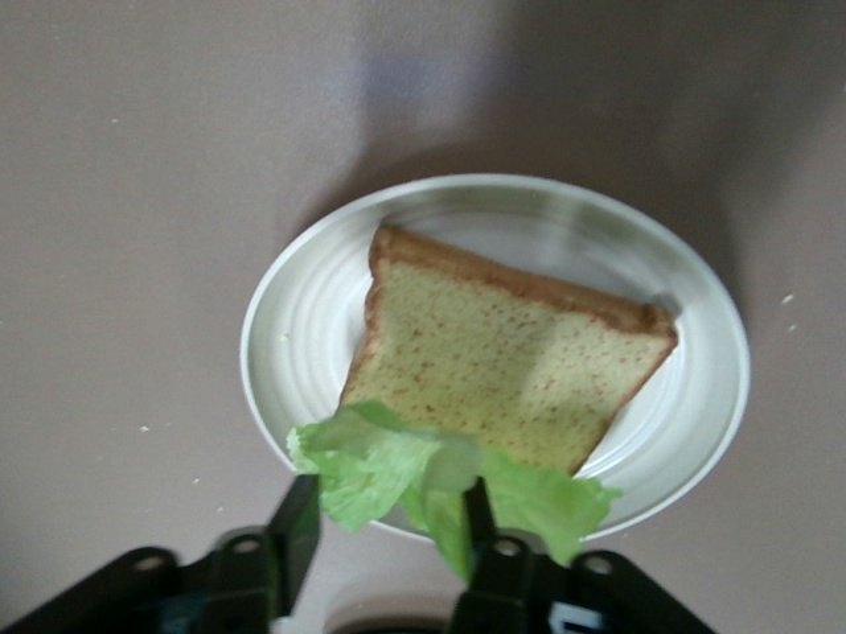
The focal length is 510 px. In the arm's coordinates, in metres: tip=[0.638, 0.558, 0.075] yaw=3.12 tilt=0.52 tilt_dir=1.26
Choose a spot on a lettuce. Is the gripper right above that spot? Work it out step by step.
Lettuce: at (377, 462)
Where the gripper would land: (418, 393)
Gap right in the picture ≈ -0.003 m
Gap up in the picture ≈ 0.024 m, after correcting for the viewing angle (in raw pixels, the point is below the landing spot)
Picture right, in the arm's axes = (cos(yaw), sin(yaw)) = (cos(3.12), sin(3.12)) = (-1.000, 0.022)
Picture up, in the arm's axes = (-sin(yaw), cos(yaw)) = (-0.022, -1.000)
Move = gap right × picture right + gap up × picture up = -0.003 × (-1.000, 0.022) + 0.024 × (-0.022, -1.000) = (0.002, -0.024) m
New position = tip + move = (0.638, 0.558) + (0.002, -0.024) = (0.640, 0.534) m
Length of the move = √(0.002² + (-0.024)²) = 0.024 m
Lined up (within 0.02 m)? 0.024 ≥ 0.02, so no
